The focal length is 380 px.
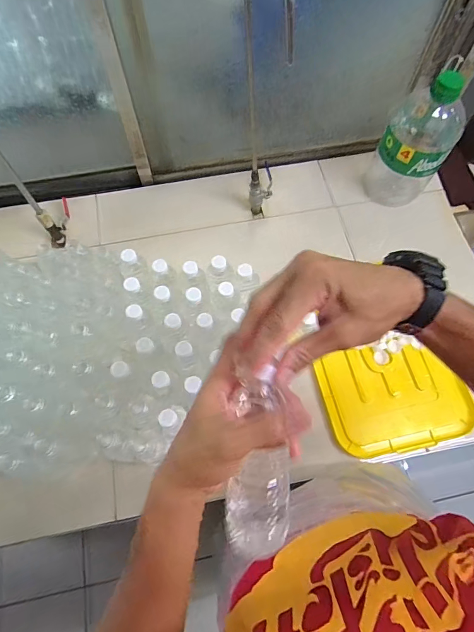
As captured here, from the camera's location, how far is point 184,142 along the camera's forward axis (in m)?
0.923

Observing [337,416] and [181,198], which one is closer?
[337,416]

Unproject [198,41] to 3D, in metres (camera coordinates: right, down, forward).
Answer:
(-0.078, -0.556, 0.747)

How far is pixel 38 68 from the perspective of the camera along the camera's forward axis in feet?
6.892

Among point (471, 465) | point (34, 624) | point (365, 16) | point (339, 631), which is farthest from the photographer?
point (471, 465)

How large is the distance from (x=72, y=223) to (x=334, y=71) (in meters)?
0.706

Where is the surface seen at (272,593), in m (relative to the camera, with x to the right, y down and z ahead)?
(0.034, 0.259, 0.359)

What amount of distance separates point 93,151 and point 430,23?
894mm

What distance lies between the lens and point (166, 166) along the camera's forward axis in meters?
0.973

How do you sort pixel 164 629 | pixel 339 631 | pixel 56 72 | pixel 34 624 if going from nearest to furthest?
pixel 339 631, pixel 164 629, pixel 34 624, pixel 56 72

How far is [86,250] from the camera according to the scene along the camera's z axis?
0.722 metres

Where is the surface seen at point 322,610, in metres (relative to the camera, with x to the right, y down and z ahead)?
(0.071, 0.245, 0.320)

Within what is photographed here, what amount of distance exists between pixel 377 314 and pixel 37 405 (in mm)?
564

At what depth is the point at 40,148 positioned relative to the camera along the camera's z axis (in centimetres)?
101.3

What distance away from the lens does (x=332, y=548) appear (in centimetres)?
38.2

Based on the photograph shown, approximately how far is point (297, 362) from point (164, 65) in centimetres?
78.0

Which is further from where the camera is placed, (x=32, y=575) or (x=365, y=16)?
(x=32, y=575)

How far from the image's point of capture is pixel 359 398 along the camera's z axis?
0.773 meters

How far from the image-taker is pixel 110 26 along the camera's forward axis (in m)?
0.648

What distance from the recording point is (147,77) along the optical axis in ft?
2.572

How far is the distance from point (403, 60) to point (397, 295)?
32.12 inches

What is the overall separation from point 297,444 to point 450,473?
5.419ft
